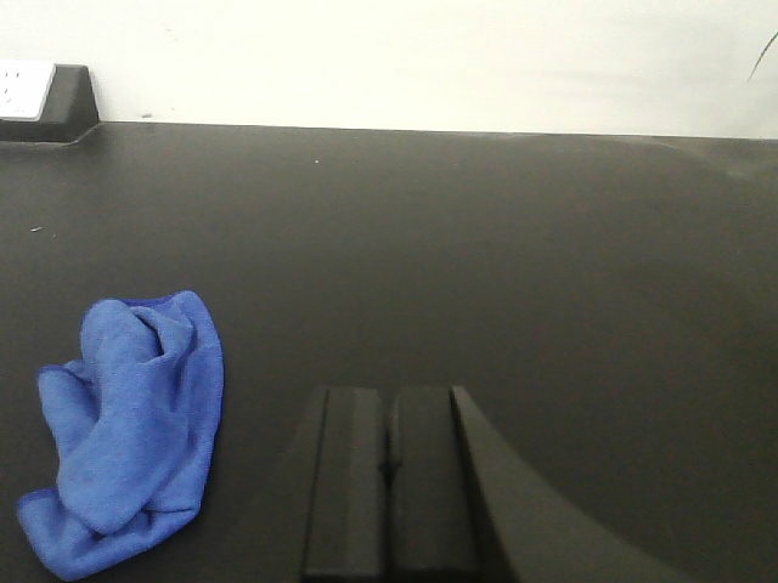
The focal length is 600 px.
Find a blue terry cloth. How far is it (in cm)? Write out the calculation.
Position in the image: (134, 409)
Opposite edges: (47, 423), (211, 449)
Size in pixels = sqrt((211 - 47)**2 + (449 - 423)**2) = 166 px
Physical size ~ 8.3 cm
Depth = focal length * physical size / size in pixels = 600 * 8.3 / 166 = 30.0 cm
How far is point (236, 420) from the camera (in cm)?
32.9
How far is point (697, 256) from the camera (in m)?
0.53
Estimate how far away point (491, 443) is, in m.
0.09
